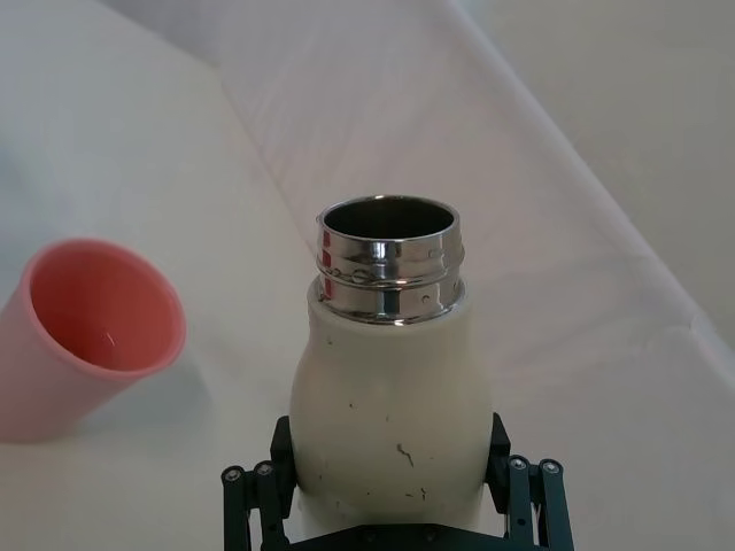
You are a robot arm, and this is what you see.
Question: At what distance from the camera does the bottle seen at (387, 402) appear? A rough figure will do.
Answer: about 5in

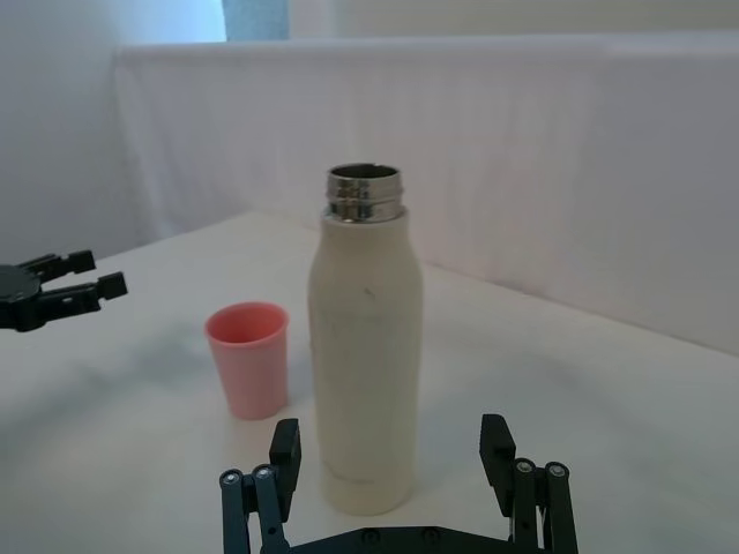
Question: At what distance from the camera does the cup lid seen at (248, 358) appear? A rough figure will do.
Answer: about 14in

